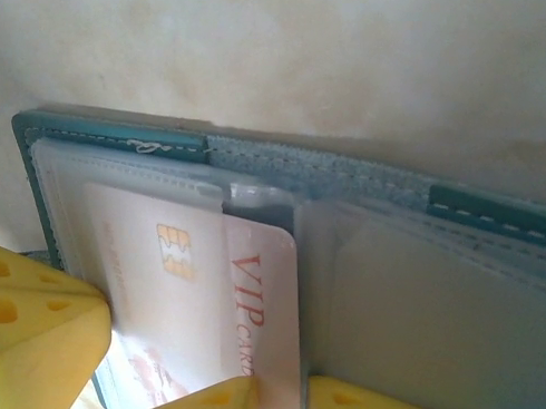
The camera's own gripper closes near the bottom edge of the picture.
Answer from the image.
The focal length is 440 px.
Operator: Looking at this wrist-camera photo, should the end effector go up or down to be pointed right at the VIP credit card located at (263, 304)?
1) up
2) down
Robot: 1
